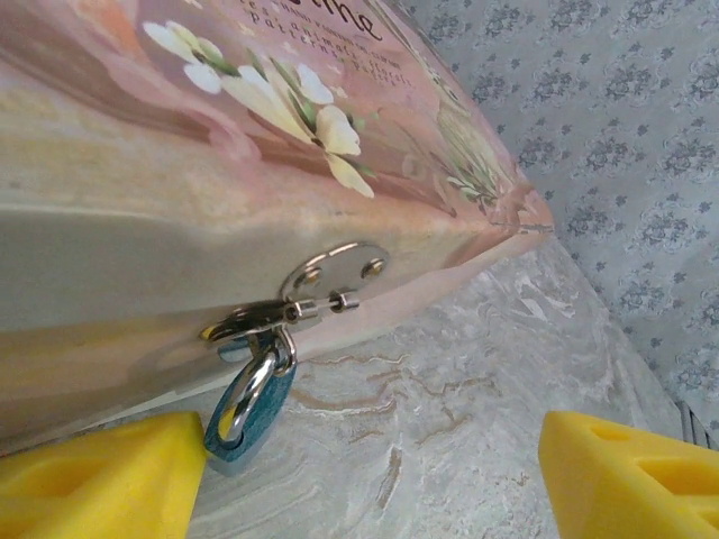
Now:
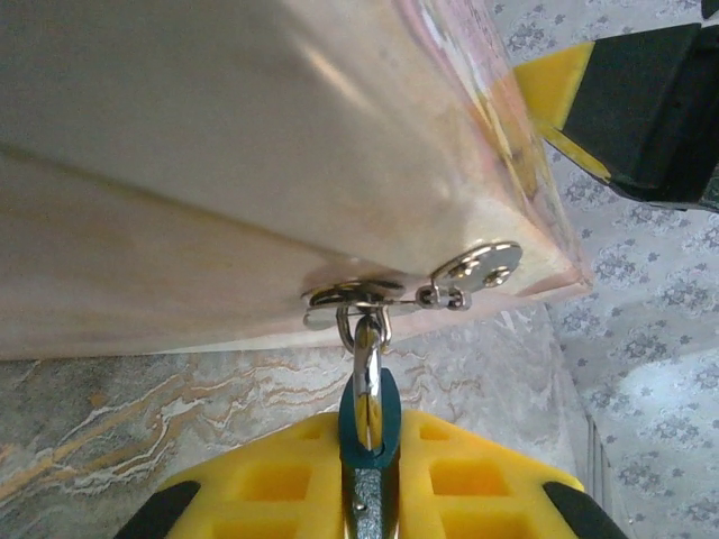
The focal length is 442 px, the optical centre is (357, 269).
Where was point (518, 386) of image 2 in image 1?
[557, 379]
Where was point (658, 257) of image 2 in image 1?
[711, 206]
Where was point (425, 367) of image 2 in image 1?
[400, 371]
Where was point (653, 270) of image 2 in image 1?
[709, 221]
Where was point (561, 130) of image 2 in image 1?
moved
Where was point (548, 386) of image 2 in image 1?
[608, 374]
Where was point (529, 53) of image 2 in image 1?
[510, 34]
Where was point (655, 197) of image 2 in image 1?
moved
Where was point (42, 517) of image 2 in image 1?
out of view
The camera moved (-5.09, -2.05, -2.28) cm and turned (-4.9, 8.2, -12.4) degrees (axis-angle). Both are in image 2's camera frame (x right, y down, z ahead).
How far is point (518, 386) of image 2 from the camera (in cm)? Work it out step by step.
Same point in image 1: (557, 379)
Lens distortion: small
With the camera's turn undone = (557, 379) rotated by (4.9, -8.2, 12.4) degrees = (460, 366)
Shift in x = 460 − 518 = -58 px
Pixels from centre = 460 − 357 = 103 px
Depth = (focal length × move right − pixels from centre × move ahead) / shift = (442 × (-5.09) − 103 × (-2.28)) / (-58) = (-2249.78 − (-234.84)) / (-58) = -2014.94 / (-58) = 34.7 cm
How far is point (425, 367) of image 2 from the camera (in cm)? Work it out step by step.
Same point in image 1: (400, 371)
Lens distortion: small
With the camera's turn undone = (400, 371) rotated by (4.9, -8.2, 12.4) degrees = (318, 332)
Shift in x = 318 − 425 = -107 px
Pixels from centre = 318 − 357 = -39 px
Depth = (focal length × move right − pixels from centre × move ahead) / shift = (442 × (-5.09) − (-39) × (-2.28)) / (-107) = (-2249.78 − 88.92) / (-107) = -2338.7 / (-107) = 21.9 cm
